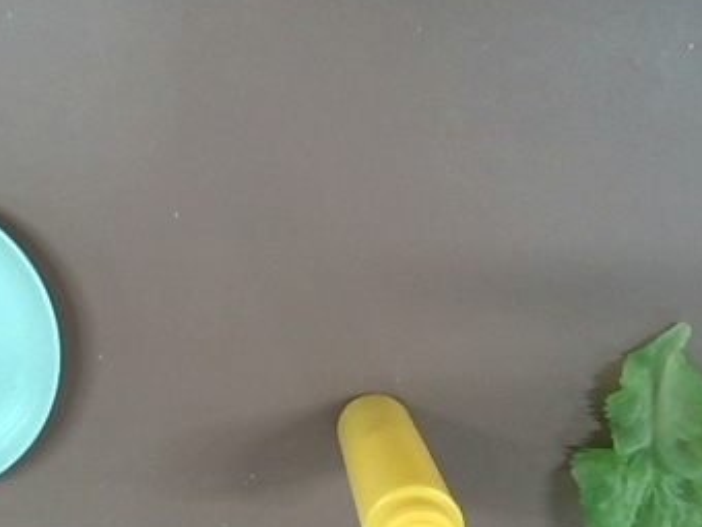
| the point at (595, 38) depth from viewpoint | 484 mm |
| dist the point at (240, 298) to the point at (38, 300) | 122 mm |
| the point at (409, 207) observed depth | 492 mm |
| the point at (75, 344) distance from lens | 486 mm |
